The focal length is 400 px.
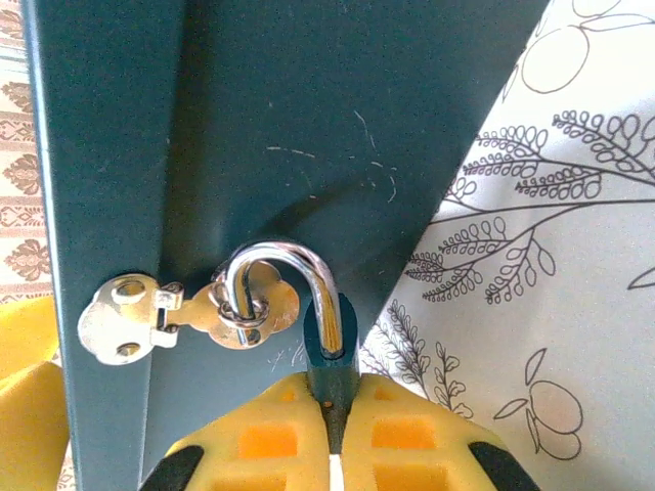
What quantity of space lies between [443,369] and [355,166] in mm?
51

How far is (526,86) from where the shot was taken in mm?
72

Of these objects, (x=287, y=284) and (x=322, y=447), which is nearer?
(x=322, y=447)

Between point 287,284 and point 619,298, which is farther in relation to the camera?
point 287,284

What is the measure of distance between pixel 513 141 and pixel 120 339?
0.271 ft

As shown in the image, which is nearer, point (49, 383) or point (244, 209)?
point (244, 209)

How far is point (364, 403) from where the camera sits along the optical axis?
7.7cm

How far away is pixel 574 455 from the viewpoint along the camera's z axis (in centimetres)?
6.7

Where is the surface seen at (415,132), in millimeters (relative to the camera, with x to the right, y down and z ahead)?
(16, -22, 77)

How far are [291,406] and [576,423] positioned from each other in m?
0.050

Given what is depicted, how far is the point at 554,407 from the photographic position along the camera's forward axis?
7.0 centimetres

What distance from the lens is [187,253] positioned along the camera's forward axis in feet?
0.245

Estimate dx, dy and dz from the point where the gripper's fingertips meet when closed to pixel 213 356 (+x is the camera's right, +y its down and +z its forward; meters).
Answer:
(-0.029, -0.009, 0.001)

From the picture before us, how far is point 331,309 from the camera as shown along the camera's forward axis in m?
0.076

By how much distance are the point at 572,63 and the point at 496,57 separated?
0.040ft

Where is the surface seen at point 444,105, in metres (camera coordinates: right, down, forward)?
(0.021, -0.026, 0.075)

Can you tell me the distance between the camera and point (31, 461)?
0.102 meters

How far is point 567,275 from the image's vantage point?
0.220 feet

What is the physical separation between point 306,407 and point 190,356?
0.032 metres

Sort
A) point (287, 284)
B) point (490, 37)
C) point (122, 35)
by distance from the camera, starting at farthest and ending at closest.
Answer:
point (287, 284) > point (490, 37) > point (122, 35)

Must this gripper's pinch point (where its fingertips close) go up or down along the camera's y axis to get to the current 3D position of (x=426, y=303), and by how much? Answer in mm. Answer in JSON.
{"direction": "up", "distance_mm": 22}

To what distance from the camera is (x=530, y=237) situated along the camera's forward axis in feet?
0.239

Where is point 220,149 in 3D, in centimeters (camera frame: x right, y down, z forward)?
(-1.8, -1.5, 6.5)

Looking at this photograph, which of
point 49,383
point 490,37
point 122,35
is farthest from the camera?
point 49,383

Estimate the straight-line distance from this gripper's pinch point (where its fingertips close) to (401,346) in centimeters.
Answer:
2.3

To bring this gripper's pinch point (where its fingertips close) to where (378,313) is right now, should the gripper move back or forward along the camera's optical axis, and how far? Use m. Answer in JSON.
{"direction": "forward", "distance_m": 0.018}

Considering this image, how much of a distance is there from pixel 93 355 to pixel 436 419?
66 millimetres
